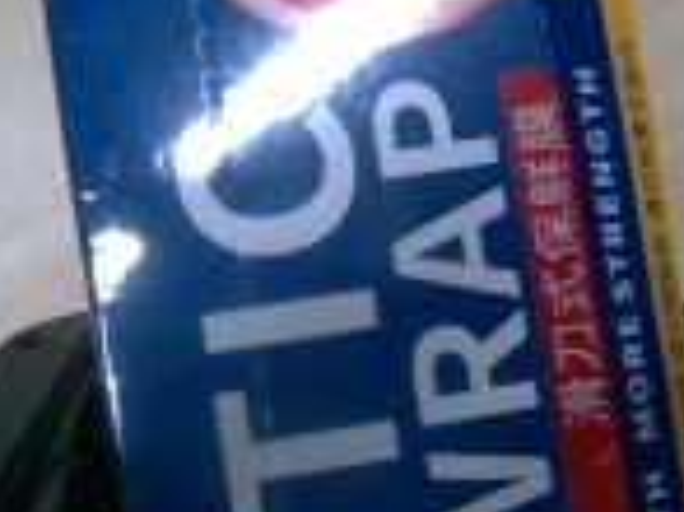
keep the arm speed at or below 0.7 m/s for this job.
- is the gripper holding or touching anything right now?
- i can't clearly see the gripper holding or touching anything here.
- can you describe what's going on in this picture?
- a shiny blue package with big white letters fills most of the view, turned so the text runs up the side. it has a red strip with white chinese characters and a yellow edge, and bright glare covers part of it. there's a pale surface behind it and something dark at the lower left.
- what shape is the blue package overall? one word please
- rectangular
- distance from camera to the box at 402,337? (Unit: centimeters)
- The camera is 7.2 cm from the box at 402,337.
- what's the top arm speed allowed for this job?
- the top arm speed is 0.7 m/s.
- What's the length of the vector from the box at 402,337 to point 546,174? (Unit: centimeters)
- Around 1.7 cm.
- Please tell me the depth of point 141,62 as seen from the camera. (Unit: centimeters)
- Somewhere near 6.8 cm.
